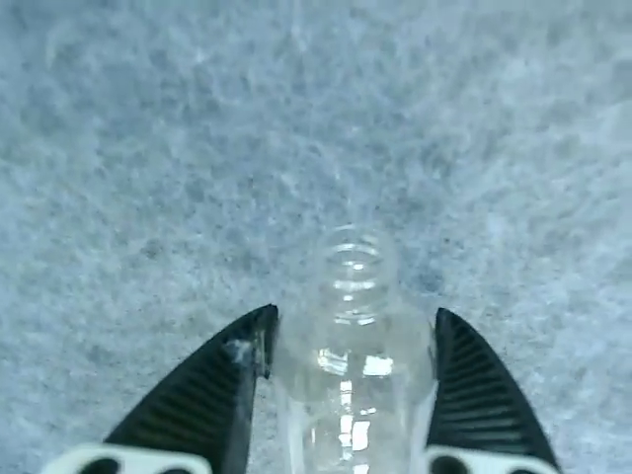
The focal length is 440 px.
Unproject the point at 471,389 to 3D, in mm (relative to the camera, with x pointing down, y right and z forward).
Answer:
(31, 30, 92)

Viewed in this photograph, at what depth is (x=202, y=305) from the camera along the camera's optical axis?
0.14 meters

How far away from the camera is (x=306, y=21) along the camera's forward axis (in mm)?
92

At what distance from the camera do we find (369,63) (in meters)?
0.10

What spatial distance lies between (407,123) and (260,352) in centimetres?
6.3

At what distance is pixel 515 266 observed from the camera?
116 millimetres

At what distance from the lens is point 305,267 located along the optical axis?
0.401 feet

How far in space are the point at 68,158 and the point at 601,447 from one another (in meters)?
0.18

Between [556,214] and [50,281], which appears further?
[50,281]

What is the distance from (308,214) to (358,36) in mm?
44

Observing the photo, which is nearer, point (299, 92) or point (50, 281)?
point (299, 92)

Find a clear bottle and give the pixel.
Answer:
[351, 396]

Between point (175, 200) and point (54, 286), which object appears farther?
point (54, 286)

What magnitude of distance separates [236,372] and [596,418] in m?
0.12

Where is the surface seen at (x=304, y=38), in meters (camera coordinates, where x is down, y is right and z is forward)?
(-0.042, -0.005, 0.094)

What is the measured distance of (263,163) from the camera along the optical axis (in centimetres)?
11.0

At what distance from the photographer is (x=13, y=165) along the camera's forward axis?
0.392 feet

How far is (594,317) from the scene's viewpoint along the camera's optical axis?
0.12m
